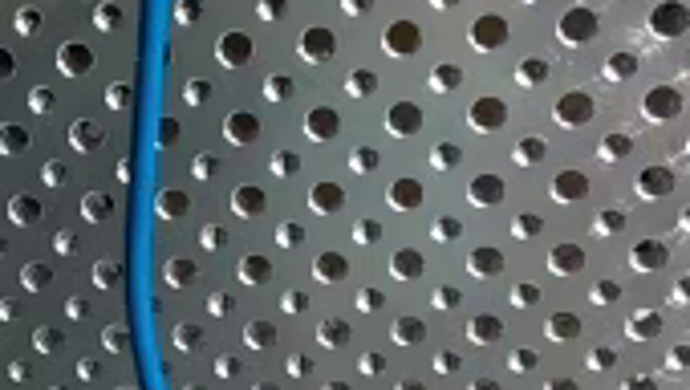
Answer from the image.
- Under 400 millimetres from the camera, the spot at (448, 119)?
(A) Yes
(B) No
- A
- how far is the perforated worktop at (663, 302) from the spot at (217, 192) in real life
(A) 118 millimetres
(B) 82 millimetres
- A
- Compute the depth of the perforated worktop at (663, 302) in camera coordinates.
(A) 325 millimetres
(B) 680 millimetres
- A
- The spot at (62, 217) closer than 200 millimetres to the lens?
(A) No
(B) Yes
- A
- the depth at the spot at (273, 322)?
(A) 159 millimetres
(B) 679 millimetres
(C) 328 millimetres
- C
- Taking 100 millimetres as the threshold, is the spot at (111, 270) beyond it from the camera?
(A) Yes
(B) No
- A
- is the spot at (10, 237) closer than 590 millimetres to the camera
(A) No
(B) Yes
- B
